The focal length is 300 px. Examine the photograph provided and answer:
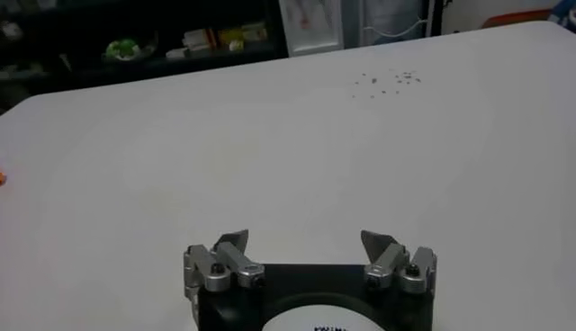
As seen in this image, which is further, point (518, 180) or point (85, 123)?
point (85, 123)

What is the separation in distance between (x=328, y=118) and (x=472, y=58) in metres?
0.283

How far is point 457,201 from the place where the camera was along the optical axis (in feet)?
0.973

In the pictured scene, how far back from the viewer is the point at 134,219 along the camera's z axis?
1.189ft

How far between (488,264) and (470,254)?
15 mm

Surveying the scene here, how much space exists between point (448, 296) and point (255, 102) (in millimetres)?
412

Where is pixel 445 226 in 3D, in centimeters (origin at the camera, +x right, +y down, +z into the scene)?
(14.7, 5.7, 27.9)

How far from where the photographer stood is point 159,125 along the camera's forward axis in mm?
528

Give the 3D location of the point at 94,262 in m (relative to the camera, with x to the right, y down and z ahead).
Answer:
(-0.218, 0.106, 0.323)

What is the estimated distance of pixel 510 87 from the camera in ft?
1.386

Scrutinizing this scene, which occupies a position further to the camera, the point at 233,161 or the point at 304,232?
the point at 233,161

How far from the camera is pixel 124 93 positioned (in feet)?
2.201

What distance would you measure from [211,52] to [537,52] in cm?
166.3

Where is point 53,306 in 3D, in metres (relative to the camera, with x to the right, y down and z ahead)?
(-0.237, 0.139, 0.292)

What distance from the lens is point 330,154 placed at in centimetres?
38.5

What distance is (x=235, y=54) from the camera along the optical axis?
5.535ft

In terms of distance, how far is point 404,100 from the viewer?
0.447m

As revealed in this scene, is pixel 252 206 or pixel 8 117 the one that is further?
pixel 8 117

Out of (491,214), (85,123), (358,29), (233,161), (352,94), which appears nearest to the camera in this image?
(491,214)

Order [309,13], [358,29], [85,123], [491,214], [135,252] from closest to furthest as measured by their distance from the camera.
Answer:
[491,214] → [135,252] → [85,123] → [309,13] → [358,29]

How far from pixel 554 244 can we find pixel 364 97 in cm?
30.5

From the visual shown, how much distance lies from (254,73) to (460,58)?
389mm

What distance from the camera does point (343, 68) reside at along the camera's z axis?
56.1cm
